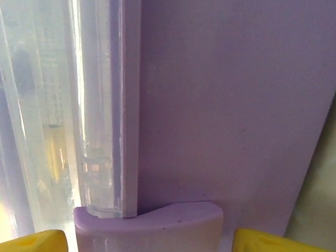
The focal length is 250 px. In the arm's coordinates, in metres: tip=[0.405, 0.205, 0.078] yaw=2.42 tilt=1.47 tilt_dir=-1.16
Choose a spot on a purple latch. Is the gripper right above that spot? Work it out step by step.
Purple latch: pixel (146, 246)
Where the gripper would land: (275, 234)
Offset right in the image: about 0.012 m, after correcting for the viewing angle (in raw pixels, the point is left of the landing spot)
Offset up in the image: about 0.004 m
Image right, in the arm's axes = (cos(yaw), sin(yaw)) = (cos(2.42), sin(2.42)) = (-0.751, 0.661)
Image up, in the arm's axes = (-sin(yaw), cos(yaw)) = (-0.661, -0.751)
Move = offset right * image right + offset up * image up = 0.012 * (-0.751, 0.661) + 0.004 * (-0.661, -0.751) = (-0.012, 0.005) m
Target = tip + move = (0.405, 0.205) + (-0.012, 0.005) = (0.393, 0.210) m
Distance to move = sqrt((-0.012)^2 + 0.005^2) = 0.013 m
Lined up (within 0.02 m)? 0.013 < 0.02, so yes
